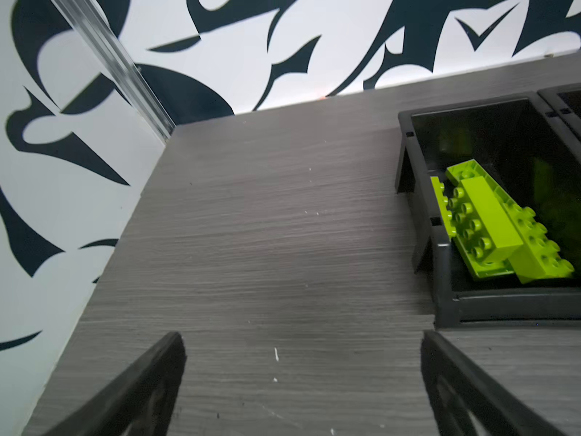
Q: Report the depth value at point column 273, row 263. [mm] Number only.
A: 276
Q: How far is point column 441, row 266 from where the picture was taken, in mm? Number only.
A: 163
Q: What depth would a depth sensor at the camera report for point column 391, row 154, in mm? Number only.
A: 318
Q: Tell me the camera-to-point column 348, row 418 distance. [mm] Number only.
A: 190
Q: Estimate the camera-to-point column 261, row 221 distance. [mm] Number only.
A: 313
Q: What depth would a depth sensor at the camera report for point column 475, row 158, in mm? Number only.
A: 263
